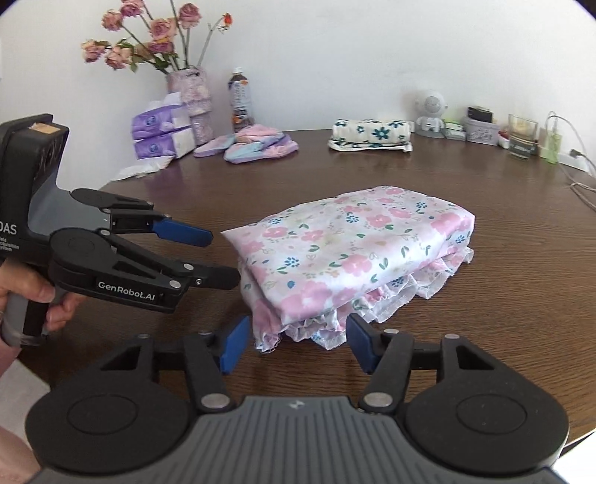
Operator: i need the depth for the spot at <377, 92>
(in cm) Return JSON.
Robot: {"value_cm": 67.0}
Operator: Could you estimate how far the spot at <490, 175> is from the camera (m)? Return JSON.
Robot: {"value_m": 0.404}
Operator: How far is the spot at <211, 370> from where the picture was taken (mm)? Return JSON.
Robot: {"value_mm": 68}
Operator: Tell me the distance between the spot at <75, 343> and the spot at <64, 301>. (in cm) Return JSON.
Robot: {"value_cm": 8.8}
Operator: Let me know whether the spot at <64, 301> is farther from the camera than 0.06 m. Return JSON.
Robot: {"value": true}
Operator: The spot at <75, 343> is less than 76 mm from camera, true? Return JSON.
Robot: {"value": false}
